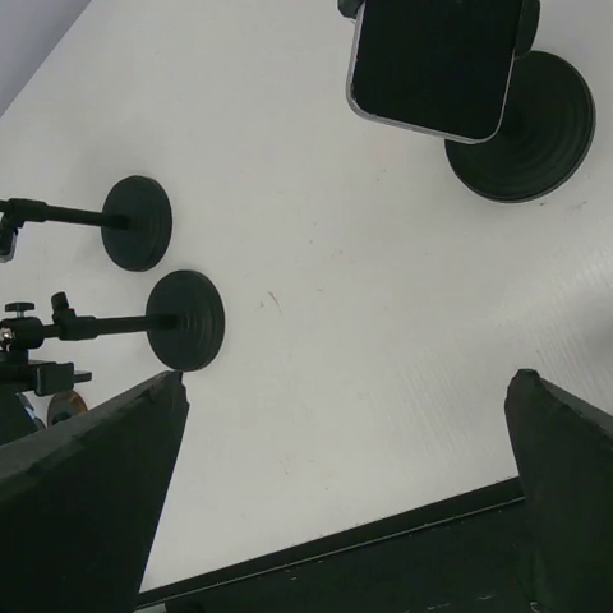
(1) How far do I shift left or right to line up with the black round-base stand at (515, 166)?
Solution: right 4.9 in
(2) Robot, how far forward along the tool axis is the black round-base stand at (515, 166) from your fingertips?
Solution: 10.5 in
